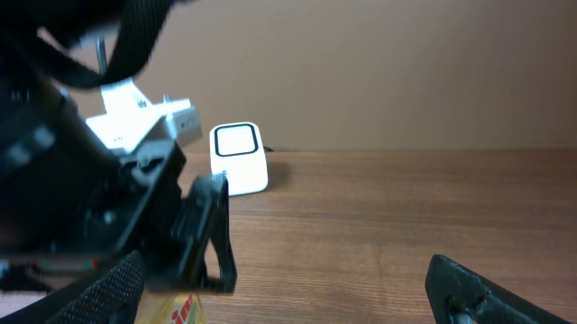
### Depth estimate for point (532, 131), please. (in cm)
56.2

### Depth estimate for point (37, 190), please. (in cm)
10.4

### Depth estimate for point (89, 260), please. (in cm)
10.6

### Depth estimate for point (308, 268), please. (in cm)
33.8

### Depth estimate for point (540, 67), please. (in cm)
50.8

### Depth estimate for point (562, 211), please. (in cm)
40.5

